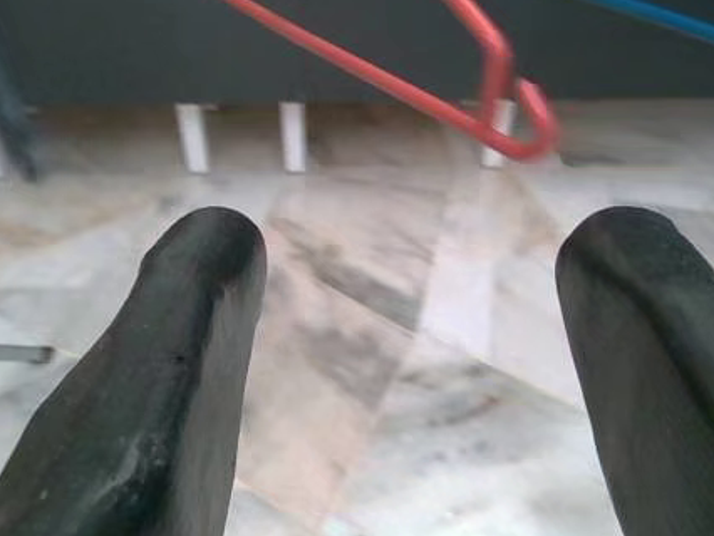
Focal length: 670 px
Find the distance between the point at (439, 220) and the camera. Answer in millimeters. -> 1172
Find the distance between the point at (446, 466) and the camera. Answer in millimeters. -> 846
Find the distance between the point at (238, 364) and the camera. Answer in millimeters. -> 92
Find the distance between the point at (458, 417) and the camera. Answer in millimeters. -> 894
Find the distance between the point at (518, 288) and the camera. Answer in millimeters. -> 1057
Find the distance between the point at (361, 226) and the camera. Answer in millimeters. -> 1154
